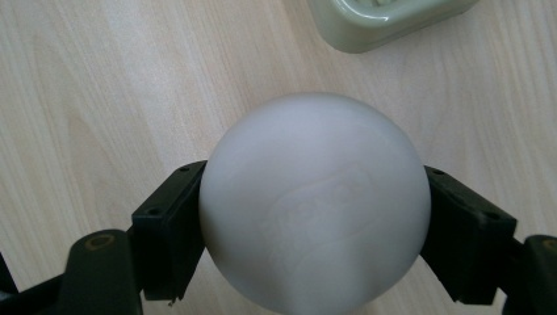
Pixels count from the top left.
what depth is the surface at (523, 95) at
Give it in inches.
About 5.6 inches
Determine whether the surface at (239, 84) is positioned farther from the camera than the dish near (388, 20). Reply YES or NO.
YES
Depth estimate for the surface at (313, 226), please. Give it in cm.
About 6.7 centimetres
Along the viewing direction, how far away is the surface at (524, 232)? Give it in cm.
About 14.9 centimetres
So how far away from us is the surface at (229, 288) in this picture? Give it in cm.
About 15.8 centimetres
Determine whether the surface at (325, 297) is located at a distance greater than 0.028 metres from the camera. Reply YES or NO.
YES
